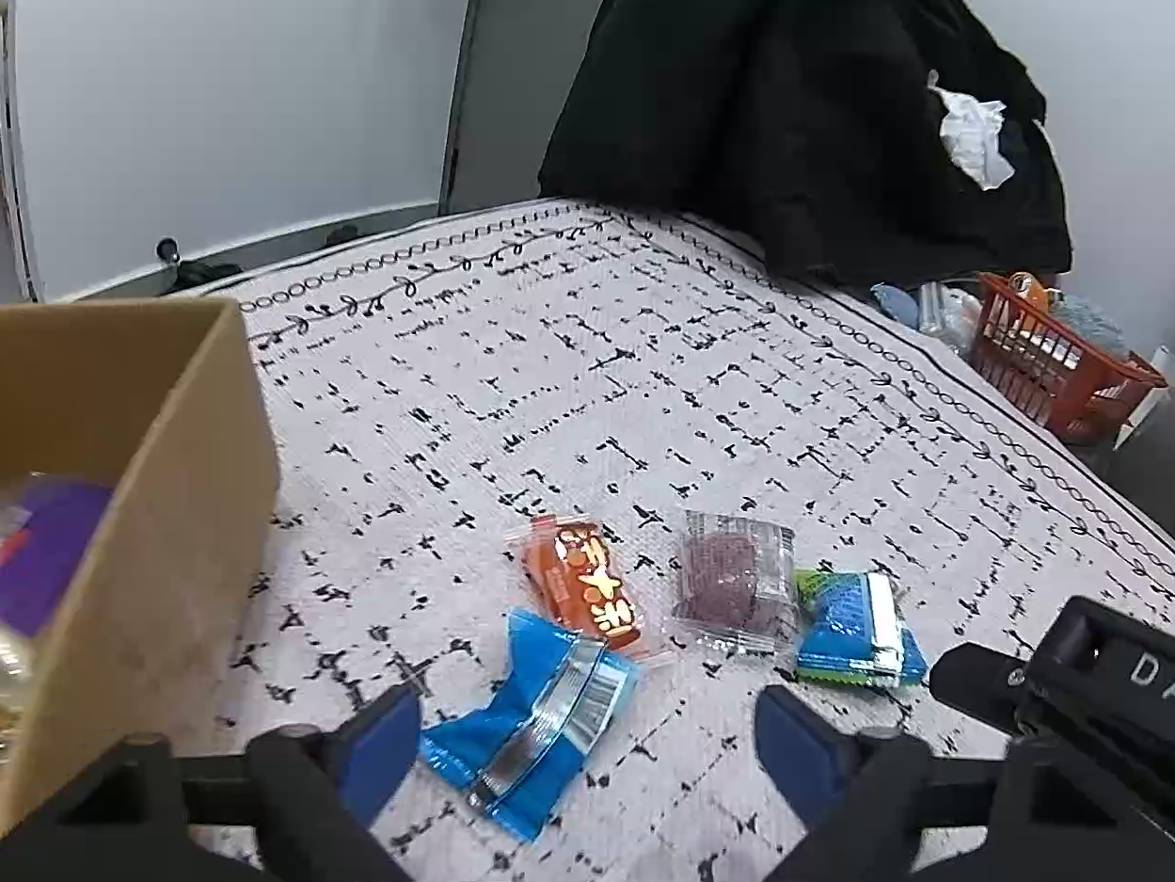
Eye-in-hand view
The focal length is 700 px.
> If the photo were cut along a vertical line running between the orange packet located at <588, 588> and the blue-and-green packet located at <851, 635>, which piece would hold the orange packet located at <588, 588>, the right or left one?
left
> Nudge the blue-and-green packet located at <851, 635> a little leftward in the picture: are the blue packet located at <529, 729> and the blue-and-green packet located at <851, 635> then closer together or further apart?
closer together
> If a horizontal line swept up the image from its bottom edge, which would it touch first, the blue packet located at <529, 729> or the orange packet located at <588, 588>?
the blue packet
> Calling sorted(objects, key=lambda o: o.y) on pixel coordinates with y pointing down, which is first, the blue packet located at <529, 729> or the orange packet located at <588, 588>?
the orange packet
